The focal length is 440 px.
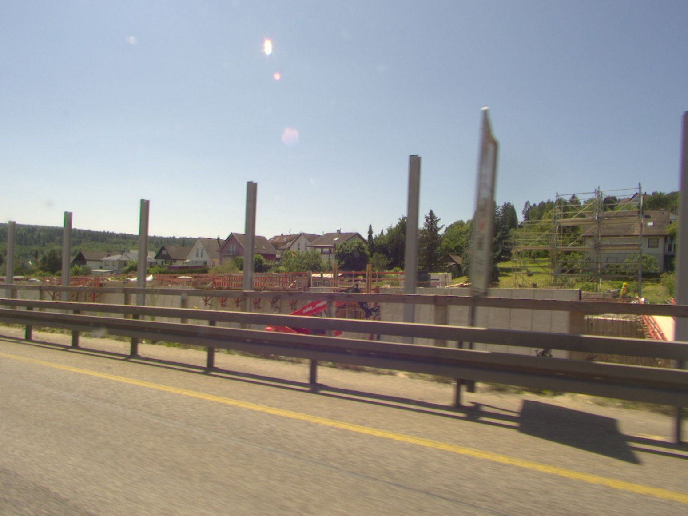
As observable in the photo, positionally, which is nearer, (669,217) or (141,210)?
(141,210)

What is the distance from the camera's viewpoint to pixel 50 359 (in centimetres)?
739

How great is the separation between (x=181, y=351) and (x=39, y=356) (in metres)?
2.50

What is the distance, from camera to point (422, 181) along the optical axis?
411 inches

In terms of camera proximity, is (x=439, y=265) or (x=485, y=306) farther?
(x=439, y=265)

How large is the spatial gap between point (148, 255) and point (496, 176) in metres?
12.9

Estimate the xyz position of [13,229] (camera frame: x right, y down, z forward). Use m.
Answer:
(-15.85, -1.32, 20.05)

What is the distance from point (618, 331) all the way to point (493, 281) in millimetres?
28602

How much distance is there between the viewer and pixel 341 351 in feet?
71.5

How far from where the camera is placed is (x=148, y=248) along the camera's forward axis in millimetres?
15202

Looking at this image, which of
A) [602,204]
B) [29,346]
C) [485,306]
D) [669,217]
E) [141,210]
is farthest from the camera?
[669,217]

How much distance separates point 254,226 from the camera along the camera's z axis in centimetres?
1285

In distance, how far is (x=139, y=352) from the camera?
8074 mm

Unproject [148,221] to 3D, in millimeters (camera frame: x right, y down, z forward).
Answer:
(-7024, -1265, 15275)

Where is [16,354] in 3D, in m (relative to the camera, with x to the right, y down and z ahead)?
(-6.20, 1.75, 7.85)

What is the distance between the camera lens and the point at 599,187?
33543mm

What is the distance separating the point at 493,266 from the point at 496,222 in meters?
0.58

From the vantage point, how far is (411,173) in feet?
33.7

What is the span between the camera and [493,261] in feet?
19.2

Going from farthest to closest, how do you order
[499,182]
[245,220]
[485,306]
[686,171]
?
[245,220] > [686,171] > [485,306] > [499,182]

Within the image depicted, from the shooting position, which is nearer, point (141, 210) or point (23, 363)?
point (23, 363)

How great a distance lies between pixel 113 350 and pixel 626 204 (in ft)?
115

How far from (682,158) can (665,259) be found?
241ft
